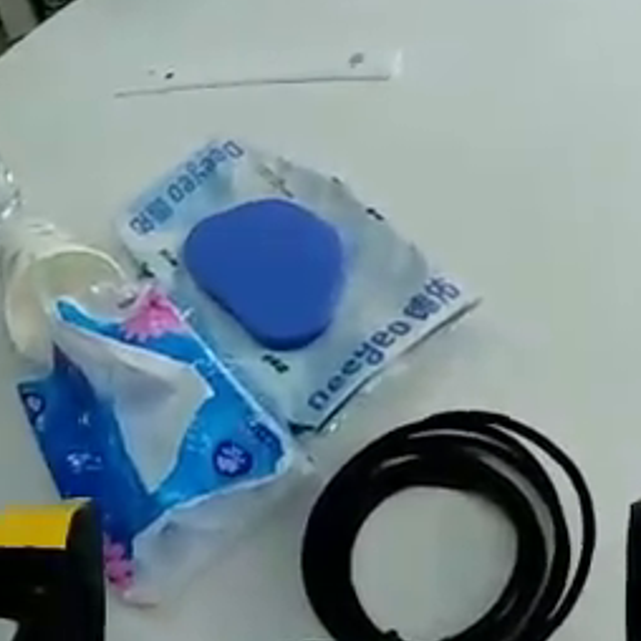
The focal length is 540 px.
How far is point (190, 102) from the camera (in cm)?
48.7
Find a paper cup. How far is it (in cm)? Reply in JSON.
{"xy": [51, 281], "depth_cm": 25.1}
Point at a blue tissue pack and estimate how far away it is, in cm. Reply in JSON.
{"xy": [152, 430], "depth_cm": 18.3}
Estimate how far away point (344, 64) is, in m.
0.489
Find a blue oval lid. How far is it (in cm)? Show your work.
Pixel: (288, 276)
Edge pixels: (228, 314), (317, 216)
Size in the image = sqrt((317 - 228)^2 + (314 - 216)^2) = 132 px
Actual size ≈ 7.6 cm
Distance from the camera = focal length * actual size / size in the image = 540 * 7.6 / 132 = 31.1 cm
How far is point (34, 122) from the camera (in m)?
0.538
